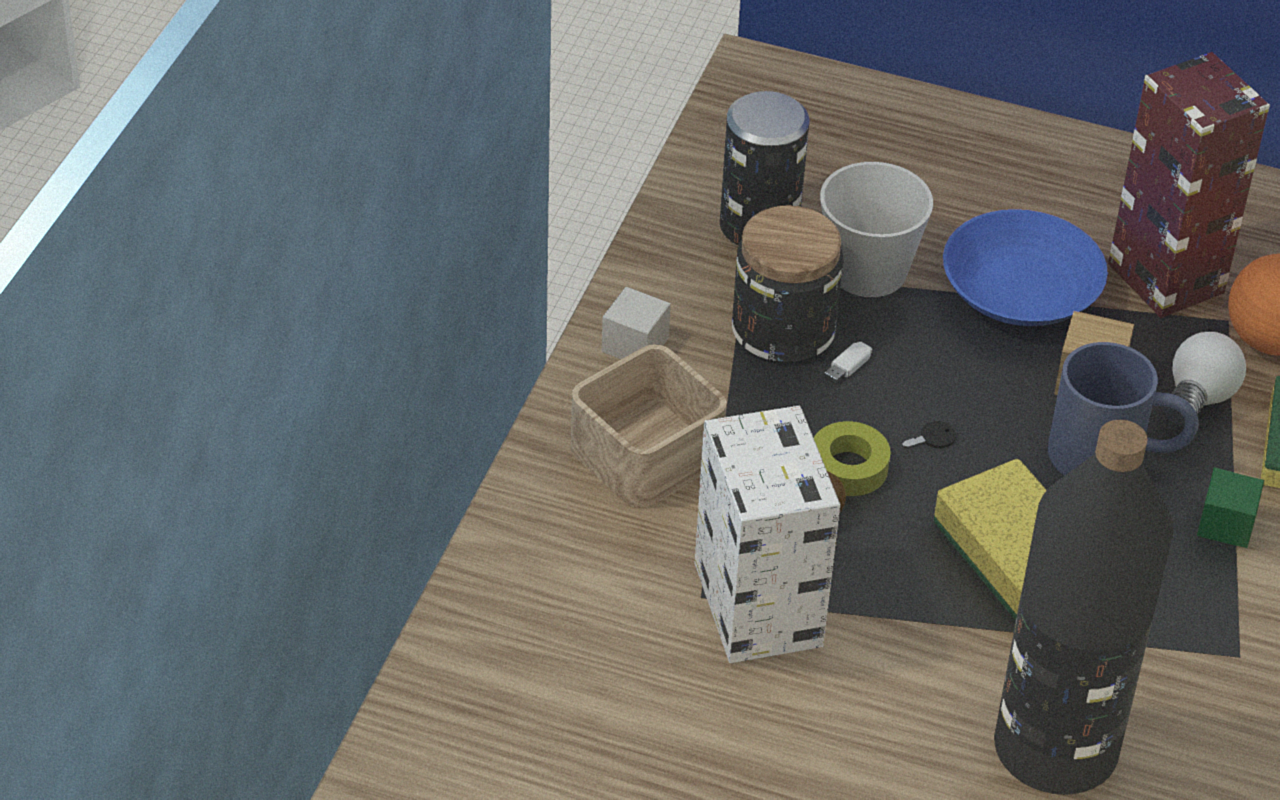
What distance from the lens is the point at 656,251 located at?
7.869 ft

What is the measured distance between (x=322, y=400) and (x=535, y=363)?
632mm

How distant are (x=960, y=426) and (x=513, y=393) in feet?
2.399

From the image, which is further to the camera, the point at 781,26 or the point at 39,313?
the point at 781,26

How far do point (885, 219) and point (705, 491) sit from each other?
40.3 centimetres

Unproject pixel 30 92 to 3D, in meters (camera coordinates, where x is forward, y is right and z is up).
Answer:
(3.641, -0.757, 0.382)

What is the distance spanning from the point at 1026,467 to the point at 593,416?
12.87 inches

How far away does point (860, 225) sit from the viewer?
7.862ft

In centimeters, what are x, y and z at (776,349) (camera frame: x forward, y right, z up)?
(229.5, 10.7, 4.0)

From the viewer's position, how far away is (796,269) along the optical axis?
7.350 ft

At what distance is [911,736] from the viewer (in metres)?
2.055

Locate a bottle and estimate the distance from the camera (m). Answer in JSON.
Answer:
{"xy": [1084, 618], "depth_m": 1.892}

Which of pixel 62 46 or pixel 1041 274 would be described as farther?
pixel 62 46

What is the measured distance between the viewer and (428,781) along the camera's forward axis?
2.014 meters

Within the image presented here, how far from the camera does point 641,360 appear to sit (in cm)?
223.5

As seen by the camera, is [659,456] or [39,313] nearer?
[39,313]

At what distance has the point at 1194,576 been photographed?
7.112ft

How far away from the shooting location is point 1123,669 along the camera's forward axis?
1.937 m

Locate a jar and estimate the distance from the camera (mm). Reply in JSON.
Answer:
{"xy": [787, 284], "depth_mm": 2251}
